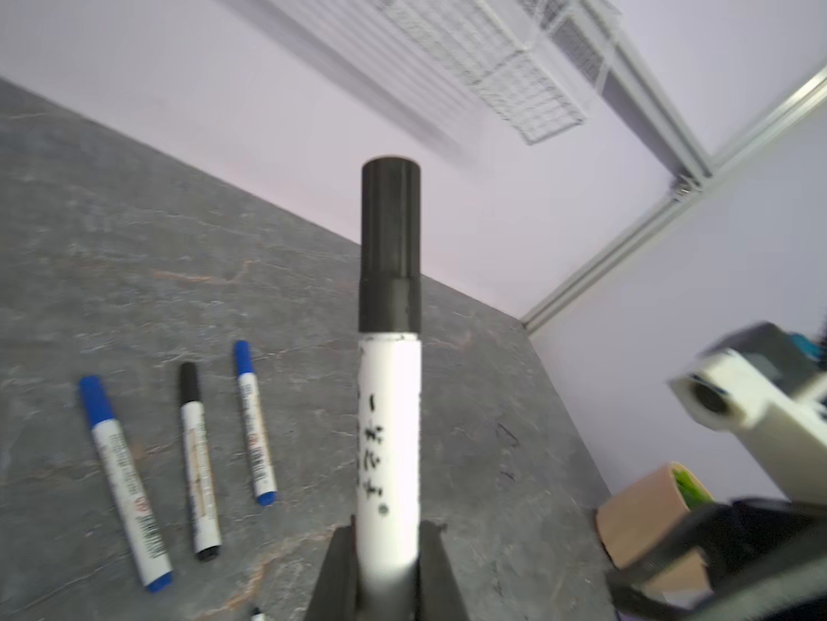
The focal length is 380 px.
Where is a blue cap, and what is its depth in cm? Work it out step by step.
Location: (100, 412)
Opposite edges: (87, 375), (102, 421)
Apparent span = √((102 − 87)² + (421 − 375)²) = 48 px
Real span ≈ 3.3 cm
Distance = focal length × real span ÷ apparent span = 380 × 3.3 ÷ 48 = 26.1 cm
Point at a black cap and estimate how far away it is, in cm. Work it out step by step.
Location: (389, 292)
Opposite edges: (389, 157), (389, 331)
Apparent span = 331 − 157 = 174 px
Real span ≈ 3.2 cm
Distance = focal length × real span ÷ apparent span = 380 × 3.2 ÷ 174 = 7.0 cm
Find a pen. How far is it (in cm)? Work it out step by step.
Location: (130, 498)
Opposite edges: (89, 375), (161, 588)
Apparent span = √((161 − 89)² + (588 − 375)²) = 225 px
Real span ≈ 13.7 cm
Distance = focal length × real span ÷ apparent span = 380 × 13.7 ÷ 225 = 23.1 cm
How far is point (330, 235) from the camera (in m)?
0.576
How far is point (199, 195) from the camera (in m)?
0.454
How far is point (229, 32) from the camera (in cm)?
41.6
